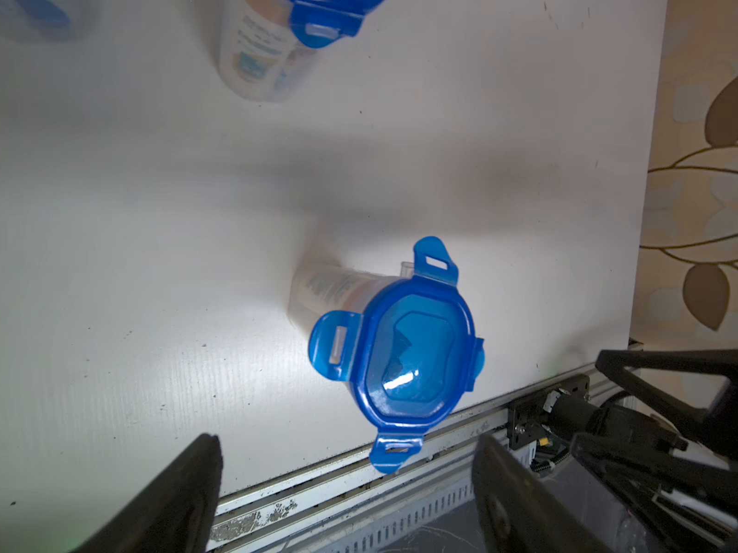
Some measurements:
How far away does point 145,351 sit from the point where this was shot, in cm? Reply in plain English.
The camera sees point 145,351 at a depth of 22.7 cm.

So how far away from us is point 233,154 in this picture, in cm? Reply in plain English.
The distance between the lens and point 233,154 is 24.3 cm.

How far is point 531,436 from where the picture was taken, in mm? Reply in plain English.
The camera sees point 531,436 at a depth of 485 mm.

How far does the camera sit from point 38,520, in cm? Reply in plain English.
Point 38,520 sits 20.5 cm from the camera.

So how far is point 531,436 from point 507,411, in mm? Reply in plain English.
The vector from point 531,436 to point 507,411 has a length of 63 mm.

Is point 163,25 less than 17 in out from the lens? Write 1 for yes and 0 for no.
1

